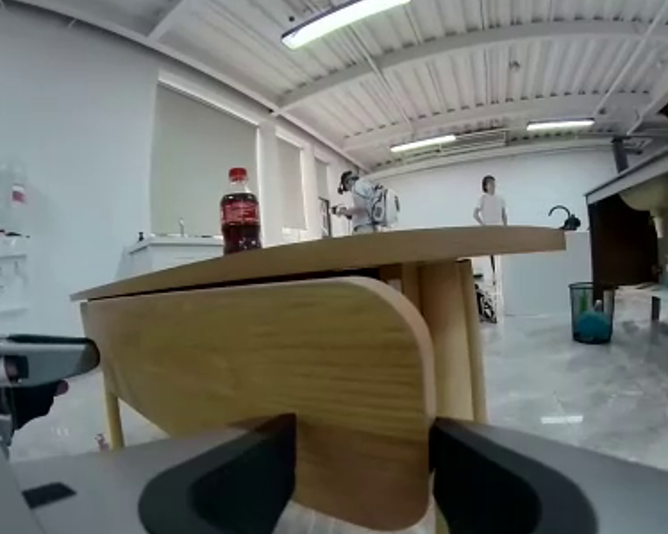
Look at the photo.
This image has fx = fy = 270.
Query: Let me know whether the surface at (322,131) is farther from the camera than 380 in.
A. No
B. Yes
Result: A
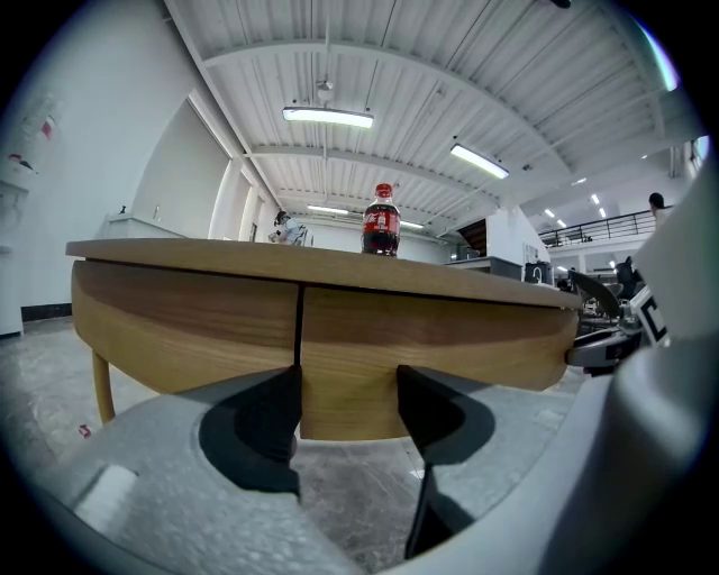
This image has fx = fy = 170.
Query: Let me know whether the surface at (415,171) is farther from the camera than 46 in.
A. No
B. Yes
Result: B
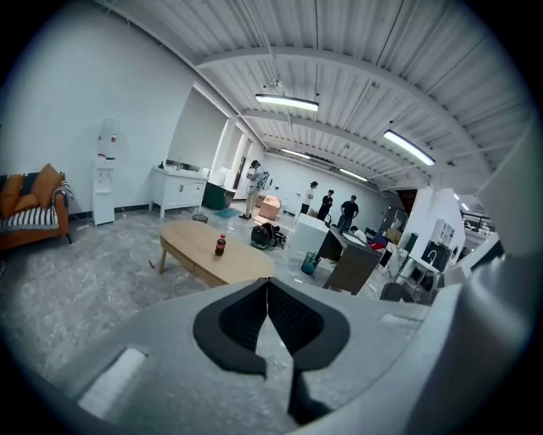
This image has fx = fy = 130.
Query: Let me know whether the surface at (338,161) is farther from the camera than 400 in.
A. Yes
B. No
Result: B
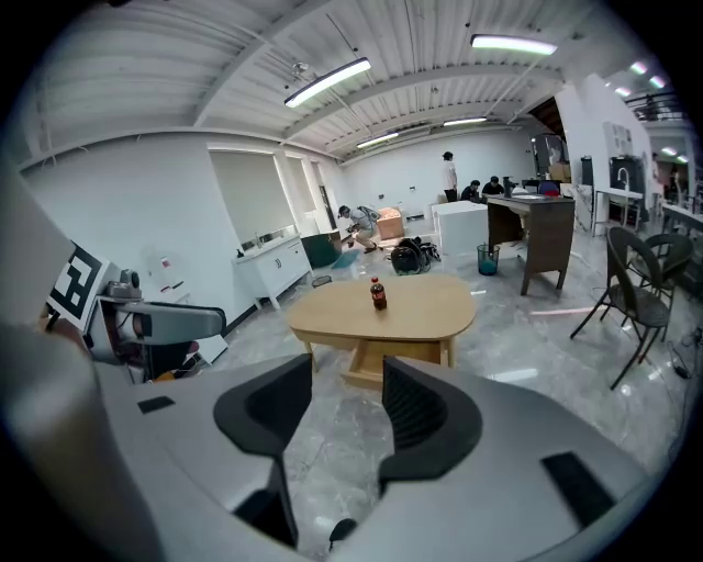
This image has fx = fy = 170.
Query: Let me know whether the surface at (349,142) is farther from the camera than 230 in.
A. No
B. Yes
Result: A
